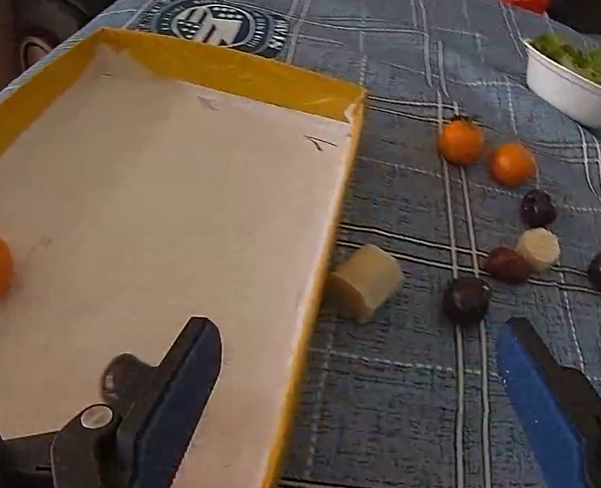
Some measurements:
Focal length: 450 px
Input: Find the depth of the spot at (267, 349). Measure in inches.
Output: 8.5 in
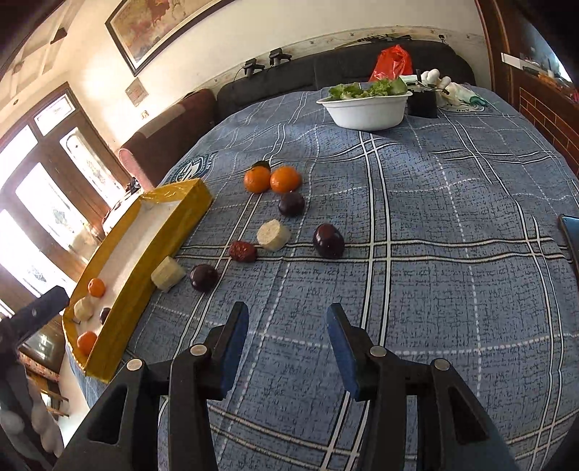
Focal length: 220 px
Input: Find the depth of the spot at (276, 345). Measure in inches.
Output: 6.0 in
